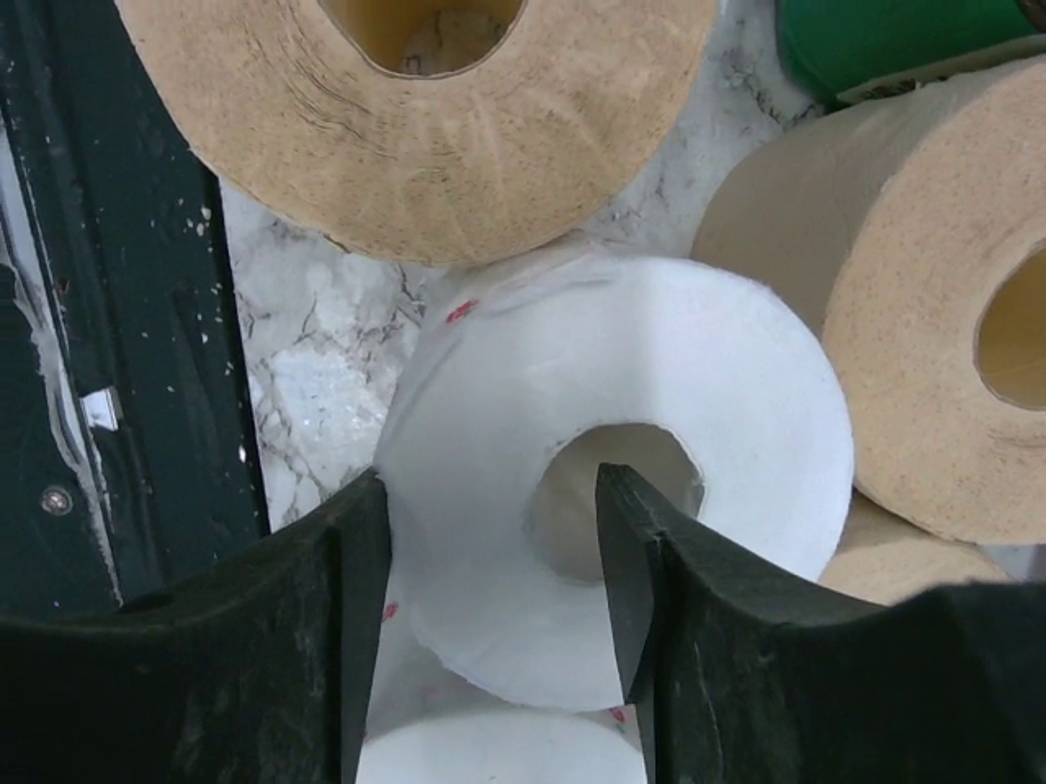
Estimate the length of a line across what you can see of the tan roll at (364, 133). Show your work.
Actual size ≈ 9.3 cm
Edge pixels: (183, 133), (666, 133)
Apparent size = 666 - 183 = 483 px
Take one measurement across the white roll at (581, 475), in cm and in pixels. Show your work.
Actual size ≈ 10.5 cm
Edge pixels: (384, 429), (837, 537)
Apparent size = √((837 - 384)² + (537 - 429)²) = 466 px
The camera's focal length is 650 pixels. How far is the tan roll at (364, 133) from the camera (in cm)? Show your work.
Depth = focal length × actual size / apparent size = 650 × 9.3 / 483 = 12.5 cm
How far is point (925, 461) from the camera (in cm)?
15.2
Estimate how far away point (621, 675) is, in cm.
11.7
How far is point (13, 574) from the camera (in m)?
0.262
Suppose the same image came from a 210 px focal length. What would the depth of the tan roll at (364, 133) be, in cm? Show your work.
Depth = focal length × actual size / apparent size = 210 × 9.3 / 483 = 4.0 cm
